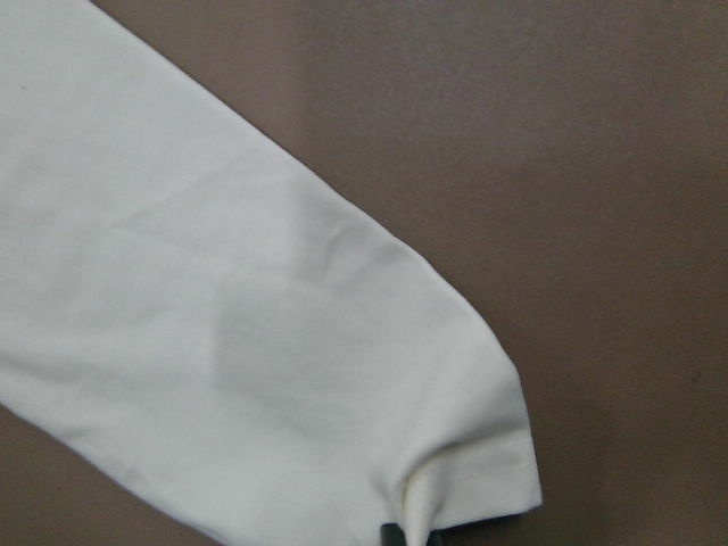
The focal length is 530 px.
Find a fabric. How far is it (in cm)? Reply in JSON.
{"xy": [218, 330], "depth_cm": 17.6}
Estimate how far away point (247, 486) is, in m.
0.18
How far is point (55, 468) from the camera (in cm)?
18.6
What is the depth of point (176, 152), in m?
0.17
